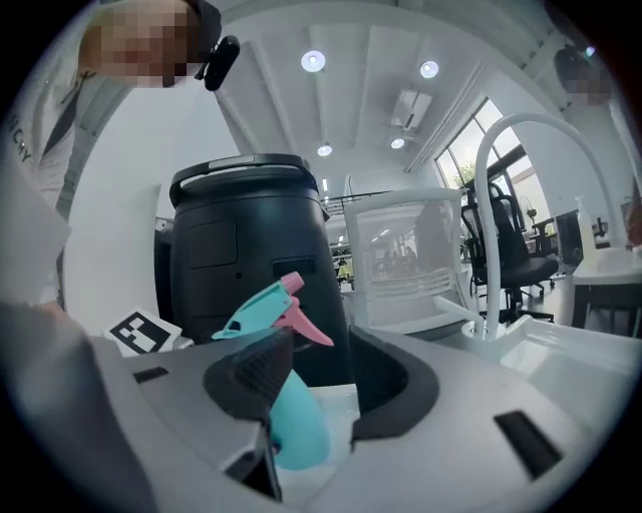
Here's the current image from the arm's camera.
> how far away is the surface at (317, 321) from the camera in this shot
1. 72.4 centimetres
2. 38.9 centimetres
2.
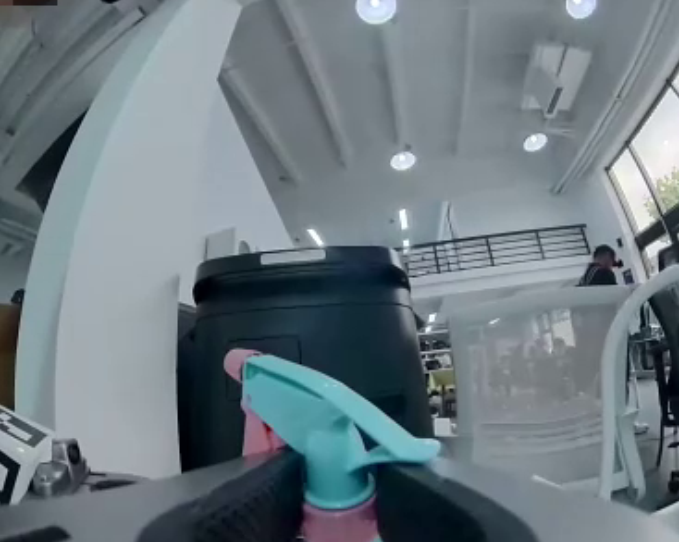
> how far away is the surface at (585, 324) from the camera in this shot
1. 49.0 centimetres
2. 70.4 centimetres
1.
